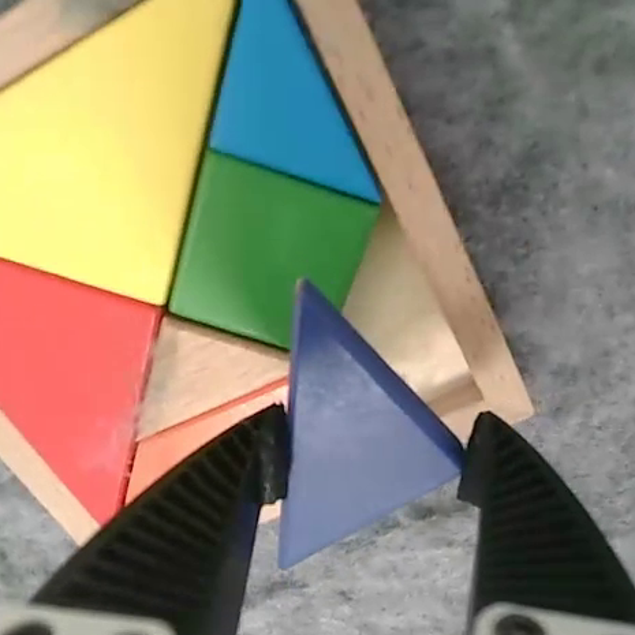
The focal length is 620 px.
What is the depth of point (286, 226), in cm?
13.6
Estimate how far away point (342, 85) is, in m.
0.123
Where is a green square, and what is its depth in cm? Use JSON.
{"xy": [265, 228], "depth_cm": 13.6}
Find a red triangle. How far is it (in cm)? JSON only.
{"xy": [55, 348], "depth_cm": 15.4}
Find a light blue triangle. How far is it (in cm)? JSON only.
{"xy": [280, 119], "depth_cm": 12.6}
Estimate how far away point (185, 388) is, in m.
0.156
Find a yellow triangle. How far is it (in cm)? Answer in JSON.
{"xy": [64, 176], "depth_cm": 13.5}
